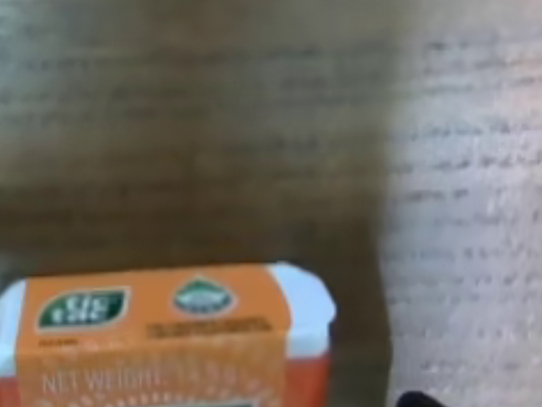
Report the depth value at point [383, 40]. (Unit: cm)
8.5 centimetres
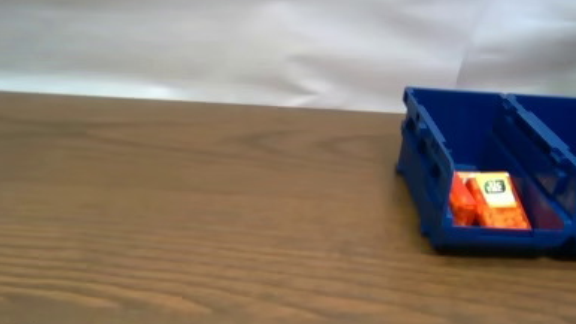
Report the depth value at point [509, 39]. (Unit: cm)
57.8 centimetres
